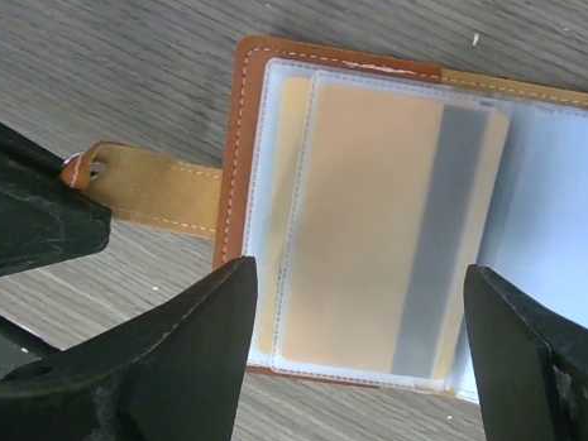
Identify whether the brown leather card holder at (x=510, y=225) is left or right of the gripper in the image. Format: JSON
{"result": "right"}
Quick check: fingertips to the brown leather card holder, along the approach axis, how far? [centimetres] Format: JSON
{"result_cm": 1.6}
